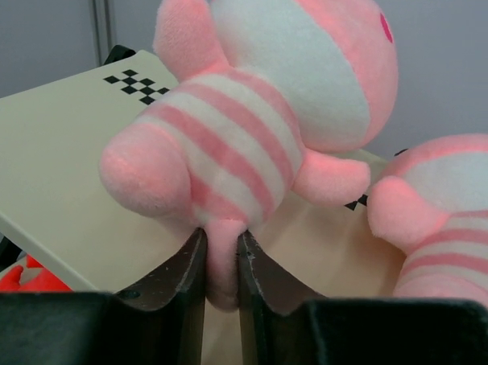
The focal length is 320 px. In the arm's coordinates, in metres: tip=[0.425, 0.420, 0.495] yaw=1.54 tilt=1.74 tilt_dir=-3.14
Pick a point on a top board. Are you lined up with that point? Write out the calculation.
Top board: at (45, 188)
Going straight down, the gripper lands at: (222, 233)
Gap right in the image ≈ -0.109 m
Gap up in the image ≈ 0.054 m
Image right, in the arm's axes = (cos(yaw), sin(yaw)) = (cos(1.54), sin(1.54)) = (0.031, 1.000)
Image up, in the arm's axes = (-sin(yaw), cos(yaw)) = (-1.000, 0.031)
Move = gap right · image right + gap up · image up = -0.109 · (0.031, 1.000) + 0.054 · (-1.000, 0.031) = (-0.057, -0.107) m
Target = tip + move = (0.425, 0.420) + (-0.057, -0.107) = (0.368, 0.313) m
Length of the move = √((-0.057)² + (-0.107)²) = 0.121 m
Lined up (within 0.02 m)? 0.121 ≥ 0.02, so no
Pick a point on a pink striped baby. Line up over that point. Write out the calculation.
Pink striped baby: at (246, 115)
Going straight down, the gripper lands at: (222, 233)
Gap right in the image ≈ 0.001 m
Gap up in the image ≈ 0.019 m
Image right, in the arm's axes = (cos(yaw), sin(yaw)) = (cos(1.54), sin(1.54)) = (0.031, 1.000)
Image up, in the arm's axes = (-sin(yaw), cos(yaw)) = (-1.000, 0.031)
Move = gap right · image right + gap up · image up = 0.001 · (0.031, 1.000) + 0.019 · (-1.000, 0.031) = (-0.019, 0.002) m
Target = tip + move = (0.425, 0.420) + (-0.019, 0.002) = (0.406, 0.422) m
Length of the move = √((-0.019)² + 0.002²) = 0.019 m
Lined up already (within 0.02 m)? 0.019 < 0.02, so yes
